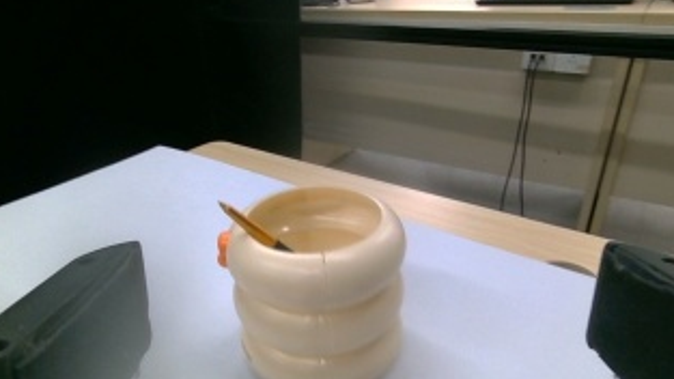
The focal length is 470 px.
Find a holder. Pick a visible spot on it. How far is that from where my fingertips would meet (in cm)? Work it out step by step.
Where the fingertips would meet: pixel (361, 254), depth: about 11.2 cm
Holder: pixel (319, 287), depth: about 22.8 cm
Forward = object depth - fingertip depth = 22.8 - 11.2 = 11.6 cm
Right of the fingertips: about -1.1 cm
Down from the fingertips: about 2.3 cm
Straight-line distance = sqrt(forward^2 + right^2 + down^2) = sqrt(11.6^2 + (-1.1)^2 + 2.3^2) = 11.9 cm
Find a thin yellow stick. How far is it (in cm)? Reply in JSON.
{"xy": [253, 229], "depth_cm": 25.0}
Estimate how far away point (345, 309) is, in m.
0.244
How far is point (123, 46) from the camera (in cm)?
129.6
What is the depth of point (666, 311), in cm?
6.6
